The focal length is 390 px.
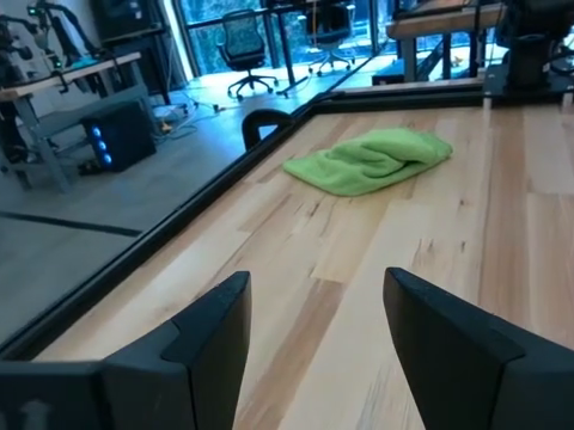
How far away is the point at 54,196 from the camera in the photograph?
3.128 metres

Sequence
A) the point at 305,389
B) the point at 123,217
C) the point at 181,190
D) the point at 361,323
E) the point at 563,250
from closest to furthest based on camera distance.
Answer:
the point at 305,389, the point at 361,323, the point at 563,250, the point at 123,217, the point at 181,190

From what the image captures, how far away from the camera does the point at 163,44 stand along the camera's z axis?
4.757 meters

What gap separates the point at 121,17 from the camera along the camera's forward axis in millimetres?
3930

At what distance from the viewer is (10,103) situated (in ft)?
10.049

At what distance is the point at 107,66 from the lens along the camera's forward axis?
3.285 m

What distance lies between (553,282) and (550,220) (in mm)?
88

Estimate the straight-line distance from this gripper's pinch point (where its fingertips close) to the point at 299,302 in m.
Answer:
0.219

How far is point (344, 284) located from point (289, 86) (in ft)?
15.179

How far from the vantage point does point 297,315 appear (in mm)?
310

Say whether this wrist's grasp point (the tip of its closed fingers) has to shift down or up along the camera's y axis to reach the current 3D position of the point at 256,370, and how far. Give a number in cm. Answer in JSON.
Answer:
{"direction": "down", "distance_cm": 9.0}

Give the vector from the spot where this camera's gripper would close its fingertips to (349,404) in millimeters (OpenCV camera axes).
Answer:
(30, 96, 126)

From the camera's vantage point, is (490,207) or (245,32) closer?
(490,207)

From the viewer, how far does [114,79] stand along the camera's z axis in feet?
12.040

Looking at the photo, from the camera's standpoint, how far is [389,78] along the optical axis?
2333mm

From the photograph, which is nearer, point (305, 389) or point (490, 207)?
point (305, 389)

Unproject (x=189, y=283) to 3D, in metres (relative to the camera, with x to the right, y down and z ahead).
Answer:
(-0.095, 0.067, 0.373)

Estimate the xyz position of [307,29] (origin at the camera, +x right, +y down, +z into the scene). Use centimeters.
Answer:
(24.2, -216.8, 452.7)

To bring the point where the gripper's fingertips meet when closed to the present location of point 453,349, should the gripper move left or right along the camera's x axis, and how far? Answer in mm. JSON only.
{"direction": "right", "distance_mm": 23}

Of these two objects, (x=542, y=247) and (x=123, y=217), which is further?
(x=123, y=217)

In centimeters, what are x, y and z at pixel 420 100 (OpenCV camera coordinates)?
(23.7, -20.3, 69.3)

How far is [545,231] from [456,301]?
1.060 ft

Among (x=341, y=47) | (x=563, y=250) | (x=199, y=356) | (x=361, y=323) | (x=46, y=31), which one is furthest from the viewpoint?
(x=341, y=47)

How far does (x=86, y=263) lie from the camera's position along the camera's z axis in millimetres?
2108

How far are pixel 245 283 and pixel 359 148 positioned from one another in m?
0.384

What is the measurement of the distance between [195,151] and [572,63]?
3.083 meters

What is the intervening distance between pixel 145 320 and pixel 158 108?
4.616 m
